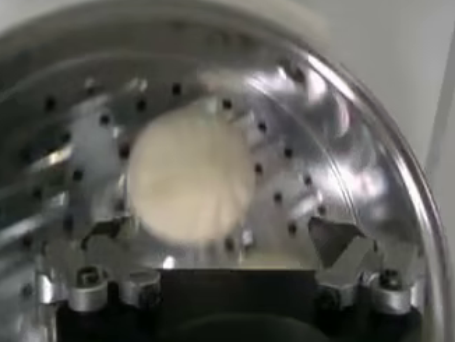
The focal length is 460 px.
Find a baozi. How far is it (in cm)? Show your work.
Position in the image: (186, 180)
Endpoints: (127, 173), (254, 173)
Span in pixels = 254 - 127 = 127 px
Real span ~ 7.4 cm
Depth = focal length * real span / span in pixels = 460 * 7.4 / 127 = 26.8 cm
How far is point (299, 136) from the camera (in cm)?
30.8
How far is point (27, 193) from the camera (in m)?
0.259
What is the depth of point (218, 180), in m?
0.251
